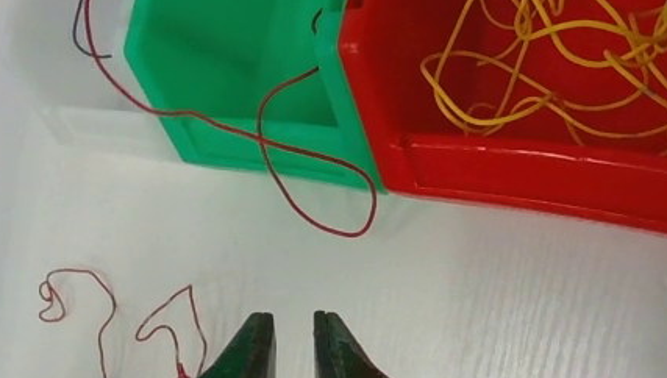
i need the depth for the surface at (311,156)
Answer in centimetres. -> 28.2 cm.
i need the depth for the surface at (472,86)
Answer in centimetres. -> 27.7 cm.
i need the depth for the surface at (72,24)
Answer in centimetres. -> 47.9 cm.
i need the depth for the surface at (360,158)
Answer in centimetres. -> 26.4 cm.
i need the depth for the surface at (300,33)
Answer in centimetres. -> 34.7 cm.
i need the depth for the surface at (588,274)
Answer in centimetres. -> 24.6 cm.
